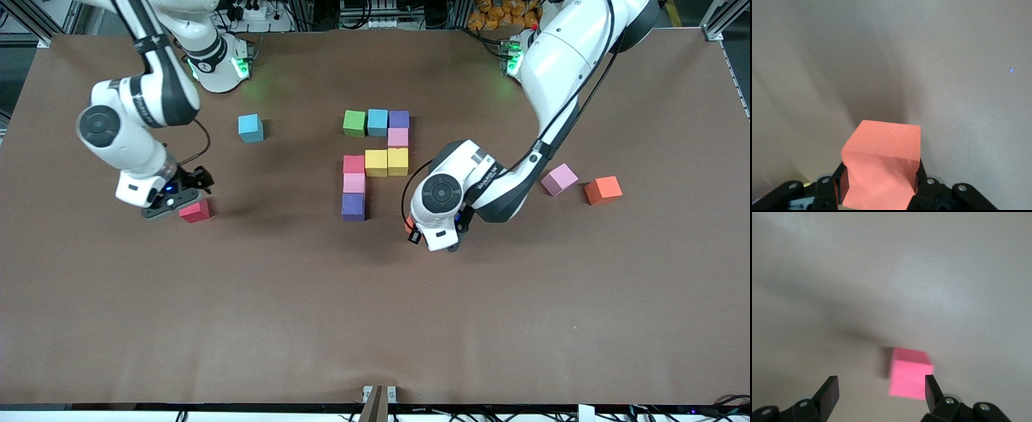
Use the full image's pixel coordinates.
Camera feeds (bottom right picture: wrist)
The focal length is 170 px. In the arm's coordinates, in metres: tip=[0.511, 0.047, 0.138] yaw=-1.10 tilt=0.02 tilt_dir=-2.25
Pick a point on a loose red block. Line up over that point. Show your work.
Loose red block: at (909, 374)
Where the gripper would land: (885, 340)
Gap right in the image ≈ 0.036 m
Gap up in the image ≈ -0.036 m
Image right, in the arm's axes = (cos(yaw), sin(yaw)) = (cos(-1.10), sin(-1.10)) = (0.454, -0.891)
Image up, in the arm's axes = (-sin(yaw), cos(yaw)) = (0.891, 0.454)
Move = gap right · image right + gap up · image up = 0.036 · (0.454, -0.891) + (-0.036) · (0.891, 0.454) = (-0.016, -0.048) m
New position = tip + move = (0.511, 0.047) + (-0.016, -0.048) = (0.495, -0.001) m
Distance to move = √((-0.016)² + (-0.048)²) = 0.051 m
Lined up already (within 0.02 m)? 0.051 ≥ 0.02, so no
